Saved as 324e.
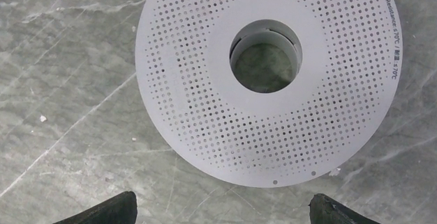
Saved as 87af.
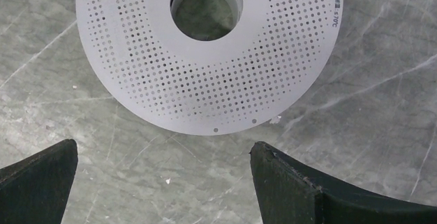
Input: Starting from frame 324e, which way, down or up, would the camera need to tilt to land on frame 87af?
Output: down
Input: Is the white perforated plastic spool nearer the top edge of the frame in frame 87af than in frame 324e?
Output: yes
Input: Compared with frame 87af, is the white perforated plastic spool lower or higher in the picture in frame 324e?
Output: lower
